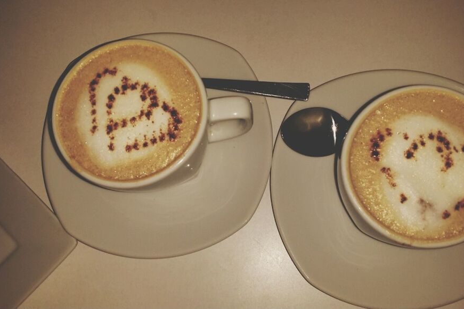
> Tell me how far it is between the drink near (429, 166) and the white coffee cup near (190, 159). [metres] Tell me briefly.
Around 0.128m.
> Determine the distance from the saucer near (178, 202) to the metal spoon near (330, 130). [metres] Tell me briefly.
~0.107m
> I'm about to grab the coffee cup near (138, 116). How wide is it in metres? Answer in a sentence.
I'd put it at 0.087m.
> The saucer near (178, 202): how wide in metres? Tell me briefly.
Best guess: 0.140m.
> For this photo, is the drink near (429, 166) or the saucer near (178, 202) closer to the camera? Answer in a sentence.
The drink sits closer.
